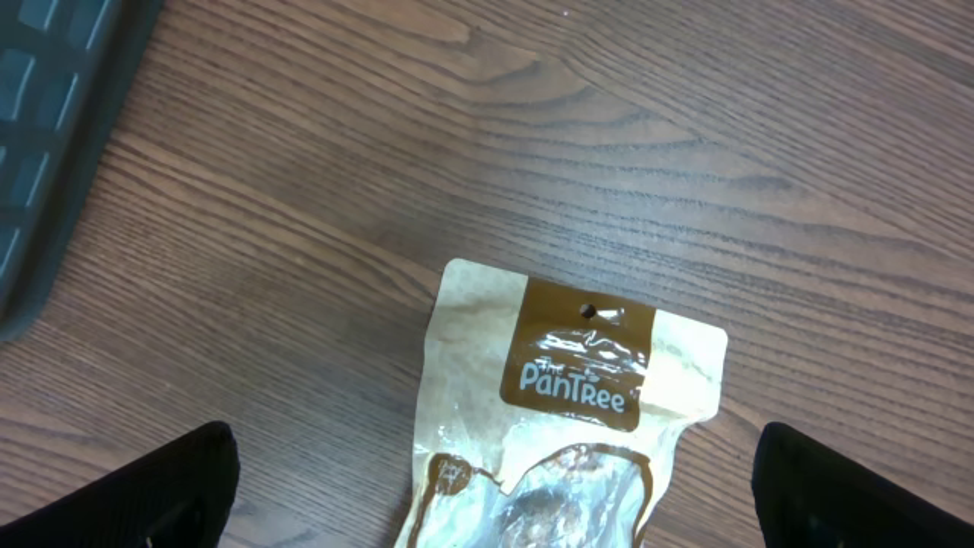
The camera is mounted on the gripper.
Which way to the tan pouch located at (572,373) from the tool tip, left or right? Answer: For the tan pouch located at (572,373), it's right.
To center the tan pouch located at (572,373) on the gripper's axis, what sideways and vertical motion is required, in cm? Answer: Move the gripper 4.2cm right and 7.9cm down.
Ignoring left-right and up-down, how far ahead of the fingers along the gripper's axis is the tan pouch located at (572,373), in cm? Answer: Close to 12.7cm.
